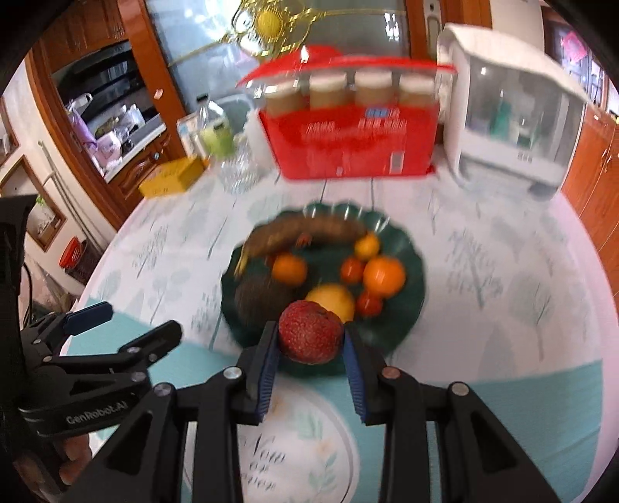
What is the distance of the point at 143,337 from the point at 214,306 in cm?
18.7

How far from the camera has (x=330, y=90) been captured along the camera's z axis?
10.40 inches

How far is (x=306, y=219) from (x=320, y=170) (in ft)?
0.565

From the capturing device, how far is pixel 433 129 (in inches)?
11.57

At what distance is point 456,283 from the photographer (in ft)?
0.829

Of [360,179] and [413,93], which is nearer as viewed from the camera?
[413,93]

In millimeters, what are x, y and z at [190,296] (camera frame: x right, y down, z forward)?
(-174, 45, 311)

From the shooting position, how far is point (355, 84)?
261 mm

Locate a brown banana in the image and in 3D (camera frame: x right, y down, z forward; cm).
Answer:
[310,232], at (-0.1, -3.8, 26.5)

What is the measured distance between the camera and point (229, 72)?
41.9cm

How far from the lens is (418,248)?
0.293 meters

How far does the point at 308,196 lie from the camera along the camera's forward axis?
1.293ft

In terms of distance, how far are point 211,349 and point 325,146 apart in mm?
340

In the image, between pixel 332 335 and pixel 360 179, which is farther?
pixel 360 179

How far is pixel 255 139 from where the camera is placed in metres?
0.434

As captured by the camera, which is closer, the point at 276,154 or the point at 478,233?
the point at 478,233

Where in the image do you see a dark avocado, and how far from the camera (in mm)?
(259,298), 225 mm

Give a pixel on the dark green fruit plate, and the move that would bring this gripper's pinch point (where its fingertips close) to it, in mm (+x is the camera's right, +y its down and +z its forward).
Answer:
(410, 252), offset (119, -53, 136)

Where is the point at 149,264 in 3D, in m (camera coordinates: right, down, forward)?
(-0.304, -0.003, 0.372)

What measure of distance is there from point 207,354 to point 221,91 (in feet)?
2.018

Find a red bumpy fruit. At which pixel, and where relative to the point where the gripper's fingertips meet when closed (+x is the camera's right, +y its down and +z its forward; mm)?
[310,337], offset (-1, -4, -25)

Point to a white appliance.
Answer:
(511,116)
